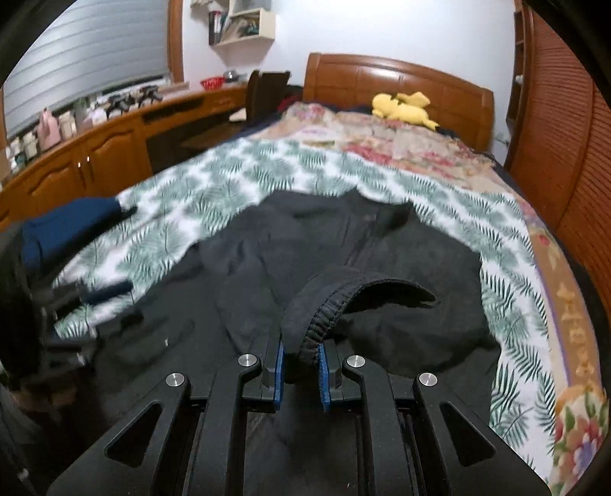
- I want the one farther from the camera, the surface at (230, 132) or the surface at (302, 432).
- The surface at (230, 132)
- Range to the surface at (309, 120)?
- 1.283m
- Judge whether the surface at (467, 90) lies more than 2m away from the camera. (yes/no)
- No
- Could you work out the distance between the surface at (467, 90) and the surface at (309, 120)?
- 1.196m
- Would you say the surface at (427, 196) is behind the surface at (391, 127), depth-wise, from the camera's view? (yes/no)
- No
